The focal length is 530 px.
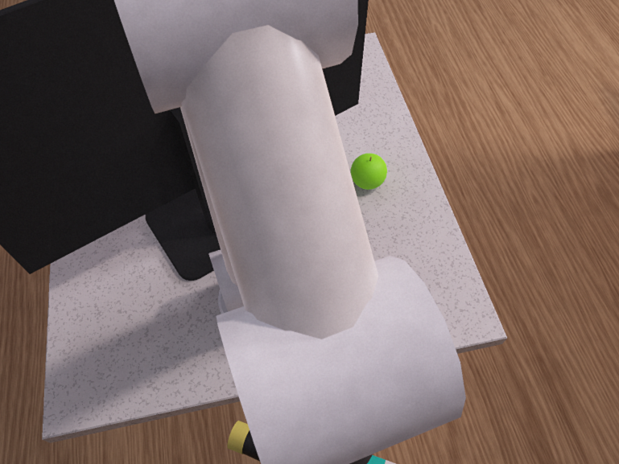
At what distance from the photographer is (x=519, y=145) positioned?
6.079 feet

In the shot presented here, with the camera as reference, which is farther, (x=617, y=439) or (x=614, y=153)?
(x=614, y=153)

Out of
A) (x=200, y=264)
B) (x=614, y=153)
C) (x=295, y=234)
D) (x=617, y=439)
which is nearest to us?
(x=295, y=234)

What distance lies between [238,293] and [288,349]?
1.464 ft

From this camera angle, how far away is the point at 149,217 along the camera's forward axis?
910 millimetres

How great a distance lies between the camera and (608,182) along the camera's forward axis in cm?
176.5

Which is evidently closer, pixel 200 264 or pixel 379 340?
pixel 379 340

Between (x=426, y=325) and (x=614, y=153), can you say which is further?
(x=614, y=153)

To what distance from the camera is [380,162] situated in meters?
0.913

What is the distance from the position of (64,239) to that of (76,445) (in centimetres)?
84.9

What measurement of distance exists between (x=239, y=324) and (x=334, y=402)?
0.062m

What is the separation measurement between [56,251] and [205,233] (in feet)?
0.777

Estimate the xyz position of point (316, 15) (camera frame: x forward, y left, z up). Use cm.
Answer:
(24.9, -0.3, 10.2)

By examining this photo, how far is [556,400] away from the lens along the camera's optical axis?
1391 millimetres

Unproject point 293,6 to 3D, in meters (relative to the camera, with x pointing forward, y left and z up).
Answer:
(0.242, 0.007, 0.103)

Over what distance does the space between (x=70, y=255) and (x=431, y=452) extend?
97.9 centimetres

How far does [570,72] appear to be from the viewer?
204.3 cm

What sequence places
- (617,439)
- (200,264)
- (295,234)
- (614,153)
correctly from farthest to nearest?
(614,153), (617,439), (200,264), (295,234)

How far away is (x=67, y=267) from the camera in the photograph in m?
0.871

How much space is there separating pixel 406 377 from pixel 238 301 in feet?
1.518

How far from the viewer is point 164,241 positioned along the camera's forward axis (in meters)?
0.884

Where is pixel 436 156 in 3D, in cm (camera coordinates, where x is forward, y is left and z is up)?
(182.9, -44.0, 26.1)

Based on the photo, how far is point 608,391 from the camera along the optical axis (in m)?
1.402
